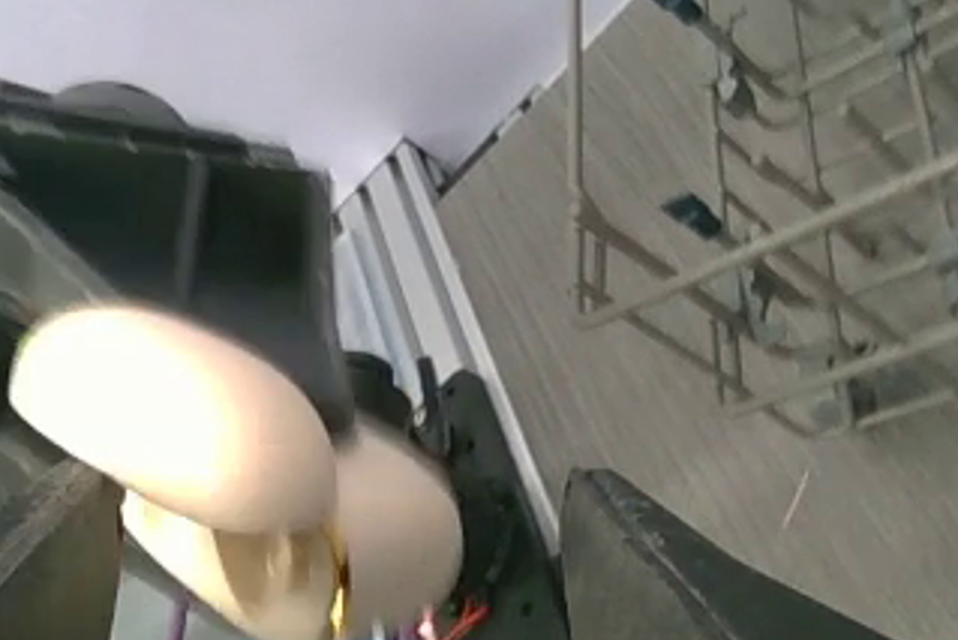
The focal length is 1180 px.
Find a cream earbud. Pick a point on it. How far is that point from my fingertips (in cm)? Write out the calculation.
Where the fingertips would meet: at (336, 489), depth: about 14.9 cm
Cream earbud: at (157, 401), depth: about 14.1 cm
Ahead = object depth - fingertip depth = 14.1 - 14.9 = -0.8 cm
Right of the fingertips: about -2.1 cm
Down from the fingertips: about -1.2 cm
Distance = sqrt(ahead^2 + right^2 + down^2) = sqrt((-0.8)^2 + (-2.1)^2 + (-1.2)^2) = 2.5 cm
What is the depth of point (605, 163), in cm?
61.2
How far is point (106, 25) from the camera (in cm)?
68.9
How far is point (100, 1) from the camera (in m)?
0.68
